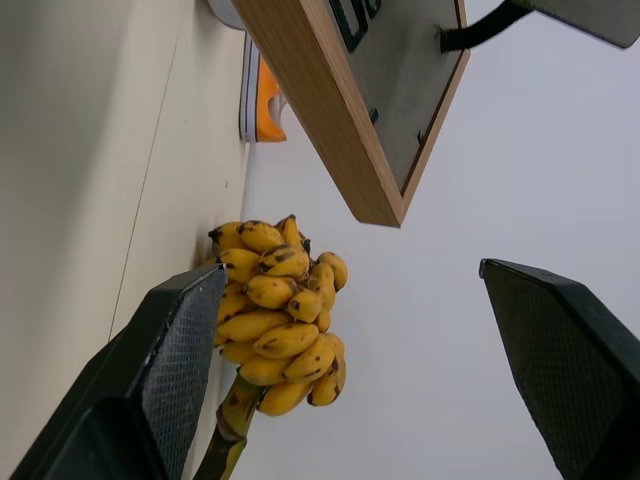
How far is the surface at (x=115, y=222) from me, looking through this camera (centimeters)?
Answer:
That's 26.5 centimeters.
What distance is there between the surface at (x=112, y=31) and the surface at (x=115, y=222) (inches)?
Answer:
Best guess: 4.9 inches.
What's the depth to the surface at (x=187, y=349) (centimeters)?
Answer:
7.5 centimeters or so.
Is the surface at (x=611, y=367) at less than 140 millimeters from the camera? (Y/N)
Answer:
Y
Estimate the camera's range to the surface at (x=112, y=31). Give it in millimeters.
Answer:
Looks like 251 millimeters.
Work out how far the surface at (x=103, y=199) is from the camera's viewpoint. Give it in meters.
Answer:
Approximately 0.250 meters.
